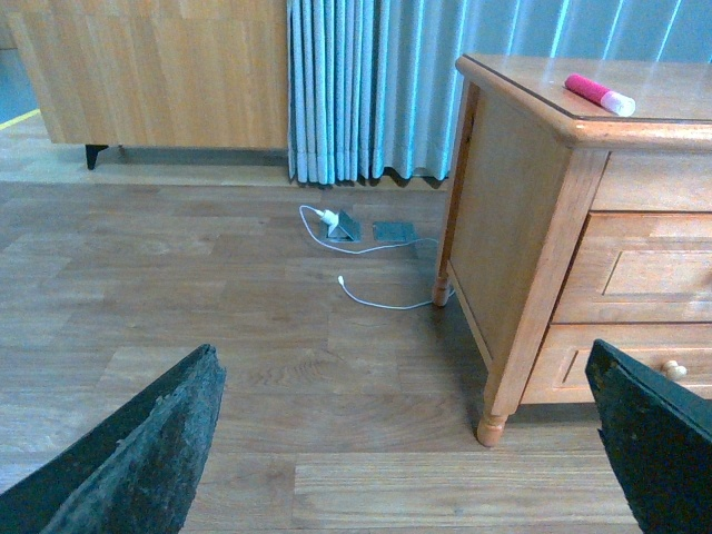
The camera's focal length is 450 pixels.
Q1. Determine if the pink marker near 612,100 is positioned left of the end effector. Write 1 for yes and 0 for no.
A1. 0

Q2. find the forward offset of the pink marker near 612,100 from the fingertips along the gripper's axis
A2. 0.355 meters

